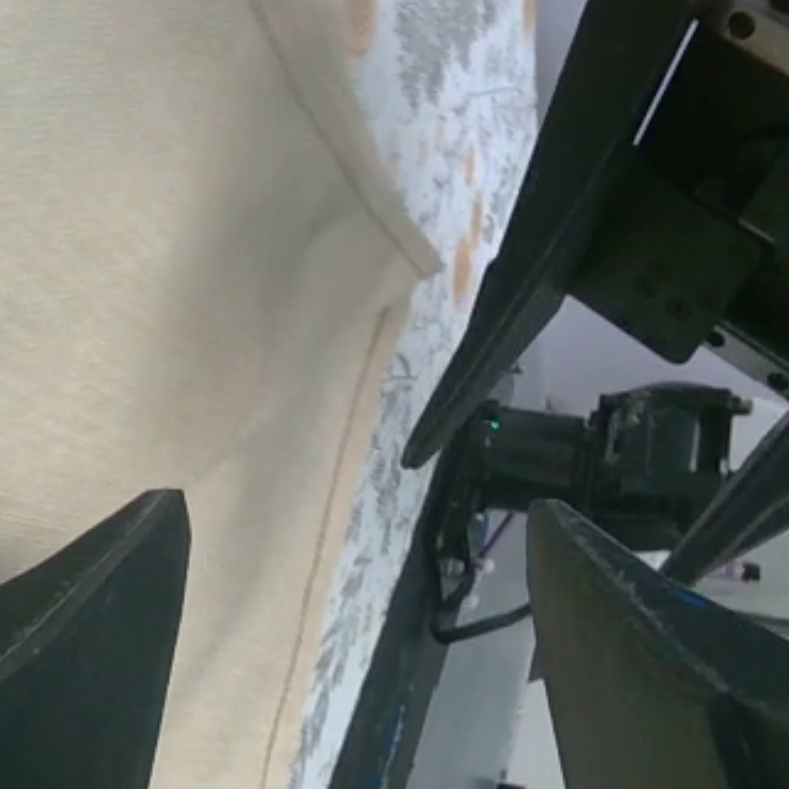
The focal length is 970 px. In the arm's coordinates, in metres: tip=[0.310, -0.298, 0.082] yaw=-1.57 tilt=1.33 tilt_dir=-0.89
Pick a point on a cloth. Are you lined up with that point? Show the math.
Cloth: at (50, 244)
Spot straight below the gripper: (10, 477)
Gap right in the picture ≈ 0.014 m
Gap up in the picture ≈ 0.040 m
Picture right, in the arm's axes = (cos(yaw), sin(yaw)) = (cos(-1.57), sin(-1.57)) = (0.001, -1.000)
Picture up, in the arm's axes = (-sin(yaw), cos(yaw)) = (1.000, 0.001)
Move = gap right × picture right + gap up × picture up = 0.014 × (0.001, -1.000) + 0.040 × (1.000, 0.001) = (0.040, -0.014) m
New position = tip + move = (0.310, -0.298) + (0.040, -0.014) = (0.350, -0.312) m
Length of the move = √(0.040² + (-0.014)²) = 0.042 m
Lined up (within 0.02 m)? 0.042 ≥ 0.02, so no
